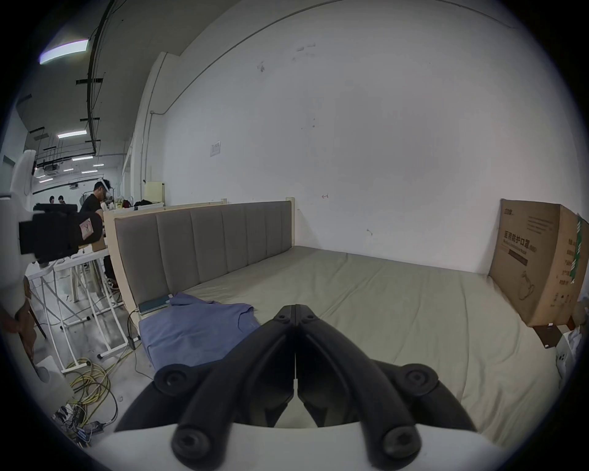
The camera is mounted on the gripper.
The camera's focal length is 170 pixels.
Is the camera closer to the point at (372, 215) than to the point at (247, 122)?

Yes.

Is the camera closer to the point at (431, 254) than to the point at (216, 191)?

Yes.

Is the camera closer to the point at (175, 164) than to the point at (442, 248)?

No.

Tell me the distance between the camera and the point at (427, 129).

28.9 inches.

Any idea how far the point at (175, 164) is from the point at (431, 254)?

145.3 inches.

